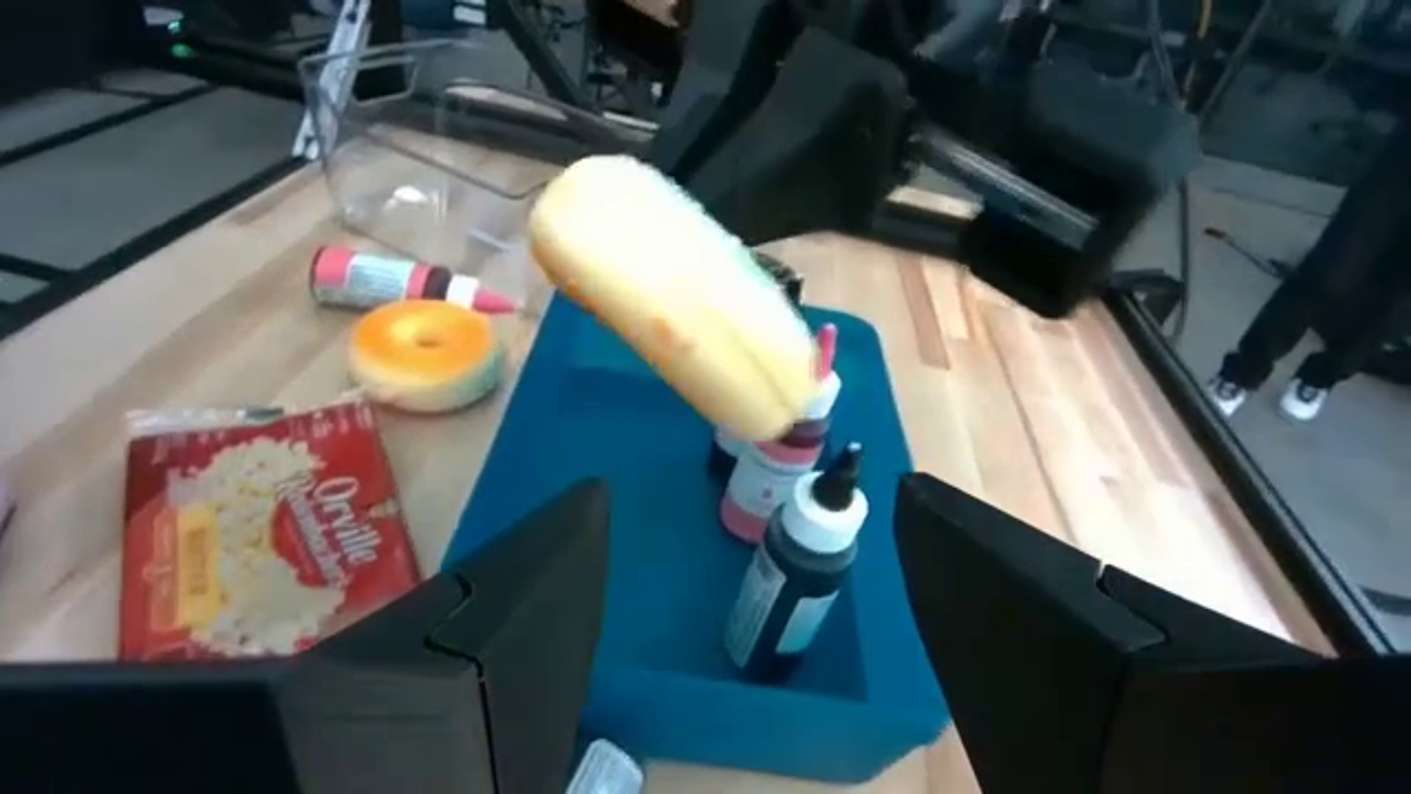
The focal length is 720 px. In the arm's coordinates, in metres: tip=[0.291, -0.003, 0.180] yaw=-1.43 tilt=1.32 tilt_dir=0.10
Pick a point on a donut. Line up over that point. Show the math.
Donut: at (424, 342)
Going straight down, the gripper lands: below the picture
Gap right in the picture: about -0.145 m
Gap up in the picture: about 0.261 m
Picture right, in the arm's axes = (cos(yaw), sin(yaw)) = (cos(-1.43), sin(-1.43)) = (0.140, -0.990)
Picture up, in the arm's axes = (-sin(yaw), cos(yaw)) = (0.990, 0.140)
Move = gap right * picture right + gap up * picture up = -0.145 * (0.140, -0.990) + 0.261 * (0.990, 0.140) = (0.238, 0.180) m
Goal = tip + move = (0.291, -0.003) + (0.238, 0.180) = (0.529, 0.177) m
Distance to move = sqrt(0.238^2 + 0.180^2) = 0.298 m
Lined up to begin with (within 0.02 m)? 0.298 >= 0.02, so no
